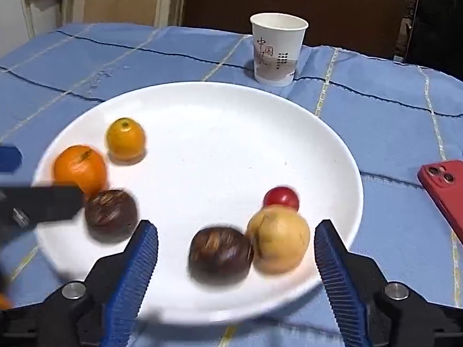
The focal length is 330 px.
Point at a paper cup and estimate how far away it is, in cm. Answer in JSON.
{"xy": [278, 34], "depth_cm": 37.6}
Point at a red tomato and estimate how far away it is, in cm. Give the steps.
Pixel: (281, 194)
Edge pixels: (264, 195), (299, 199)
Size in pixels = sqrt((299 - 264)^2 + (199 - 195)^2) = 35 px
Real size: about 2.4 cm
Distance = focal length * real size / size in pixels = 330 * 2.4 / 35 = 22.6 cm
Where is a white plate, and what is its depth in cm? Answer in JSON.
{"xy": [222, 143], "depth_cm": 31.6}
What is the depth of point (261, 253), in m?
0.199
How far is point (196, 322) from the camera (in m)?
0.150
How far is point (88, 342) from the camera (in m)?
0.058
